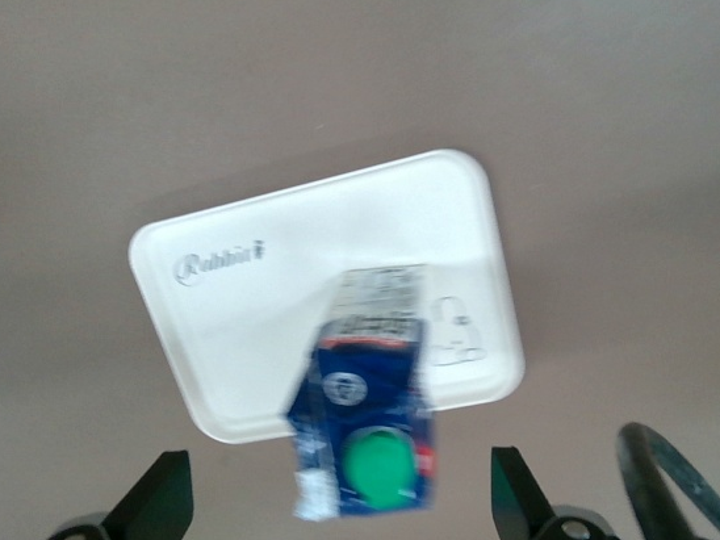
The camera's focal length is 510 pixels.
Prompt: Work out how far the spot at pixel 635,188 is from the camera's viewpoint.
1) 18.9 centimetres 2) 37.9 centimetres 3) 26.8 centimetres
Response: 2

Prompt: Work out how far the spot at pixel 670,163 is from the camera's viewpoint.
1) 37.0 centimetres 2) 9.9 centimetres 3) 19.2 centimetres
Response: 1

Prompt: Work out how far the spot at pixel 673,338 is from the camera's viewpoint.
1) 41.0 centimetres 2) 25.1 centimetres 3) 66.9 centimetres
Response: 1

Prompt: Work out how far the spot at pixel 117,375 is from the camera's viewpoint.
1) 48.4 centimetres 2) 17.6 centimetres 3) 29.2 centimetres 4) 80.2 centimetres
Response: 1

Prompt: Work out how far the spot at pixel 703,279 is from the camera's viewpoint.
1) 77.6 centimetres 2) 19.8 centimetres 3) 39.2 centimetres 4) 153.7 centimetres
Response: 3

